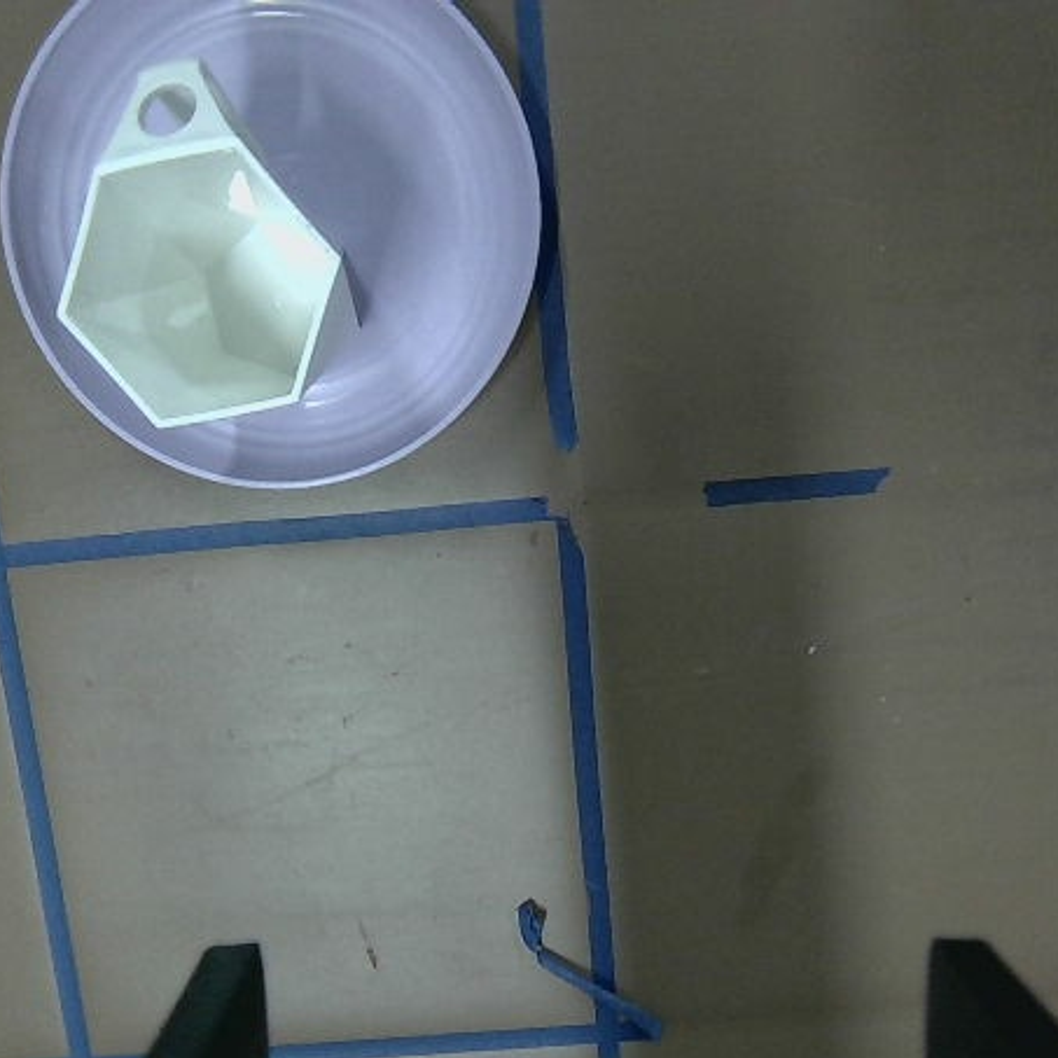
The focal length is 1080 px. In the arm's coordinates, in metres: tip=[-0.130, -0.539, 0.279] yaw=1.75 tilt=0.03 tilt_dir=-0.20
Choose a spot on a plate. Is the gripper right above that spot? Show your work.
Plate: pixel (444, 260)
Spot straight below the gripper: (560, 602)
Gap right in the picture: about -0.043 m
Gap up in the picture: about 0.138 m
Picture right, in the arm's axes = (cos(yaw), sin(yaw)) = (cos(1.75), sin(1.75)) = (-0.178, 0.984)
Picture up, in the arm's axes = (-sin(yaw), cos(yaw)) = (-0.984, -0.178)
Move = gap right * picture right + gap up * picture up = -0.043 * (-0.178, 0.984) + 0.138 * (-0.984, -0.178) = (-0.128, -0.067) m
Target = tip + move = (-0.130, -0.539) + (-0.128, -0.067) = (-0.258, -0.606) m
Length of the move = sqrt((-0.128)^2 + (-0.067)^2) = 0.144 m
Lined up (within 0.02 m)? 0.144 >= 0.02, so no
